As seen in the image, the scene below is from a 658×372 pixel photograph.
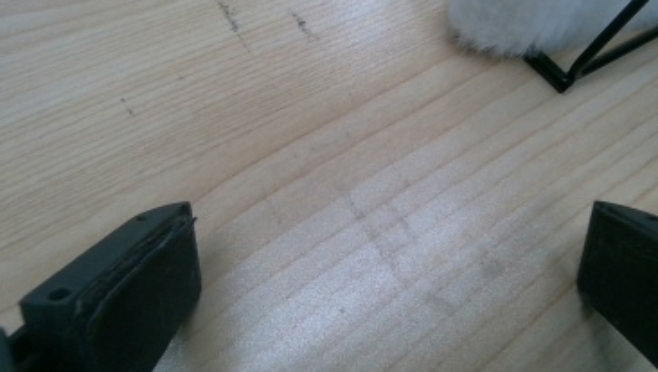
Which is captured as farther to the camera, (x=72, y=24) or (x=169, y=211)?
(x=72, y=24)

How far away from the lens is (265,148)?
0.116m

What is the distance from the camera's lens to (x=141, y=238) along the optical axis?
71 mm

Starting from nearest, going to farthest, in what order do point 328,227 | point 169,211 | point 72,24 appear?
point 169,211
point 328,227
point 72,24

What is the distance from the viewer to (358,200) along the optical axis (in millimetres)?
107

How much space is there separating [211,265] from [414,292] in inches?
2.04

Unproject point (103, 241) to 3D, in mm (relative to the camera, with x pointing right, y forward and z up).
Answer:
(-40, 71, -10)

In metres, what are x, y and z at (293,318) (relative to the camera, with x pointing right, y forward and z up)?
(-0.008, 0.093, -0.032)

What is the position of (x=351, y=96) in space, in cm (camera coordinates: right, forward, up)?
(0.7, 12.3, 2.8)

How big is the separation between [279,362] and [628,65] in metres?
0.141

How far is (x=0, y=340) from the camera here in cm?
5.2

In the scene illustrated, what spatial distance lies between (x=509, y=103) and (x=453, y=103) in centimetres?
1.7

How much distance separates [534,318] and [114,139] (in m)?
0.127

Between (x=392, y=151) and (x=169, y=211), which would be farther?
(x=392, y=151)

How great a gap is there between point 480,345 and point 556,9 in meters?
0.096

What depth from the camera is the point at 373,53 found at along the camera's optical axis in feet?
0.432

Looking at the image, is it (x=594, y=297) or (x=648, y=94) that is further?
(x=648, y=94)

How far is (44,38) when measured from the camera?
142mm

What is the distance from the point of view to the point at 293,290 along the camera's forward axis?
97mm

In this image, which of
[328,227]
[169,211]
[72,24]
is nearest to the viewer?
[169,211]

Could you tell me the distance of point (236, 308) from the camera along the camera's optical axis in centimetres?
9.5

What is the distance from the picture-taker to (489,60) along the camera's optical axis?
0.419 ft

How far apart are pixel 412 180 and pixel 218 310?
0.061 m
